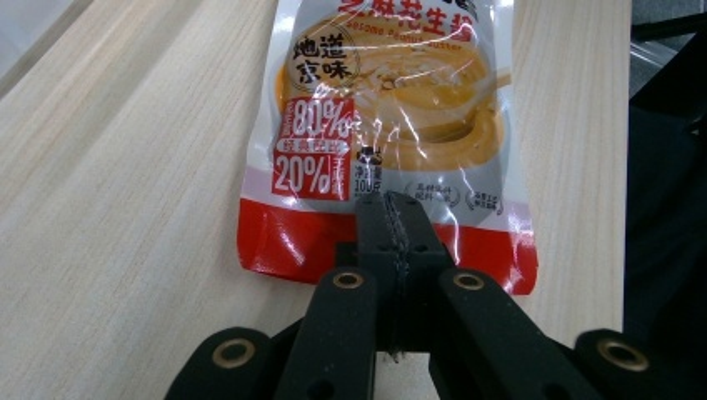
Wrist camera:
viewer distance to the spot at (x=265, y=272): 10.0 cm
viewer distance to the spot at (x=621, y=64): 16.1 cm
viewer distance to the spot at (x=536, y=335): 5.4 cm
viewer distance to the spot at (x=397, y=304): 7.5 cm
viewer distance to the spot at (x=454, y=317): 6.1 cm
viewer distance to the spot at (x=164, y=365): 9.3 cm
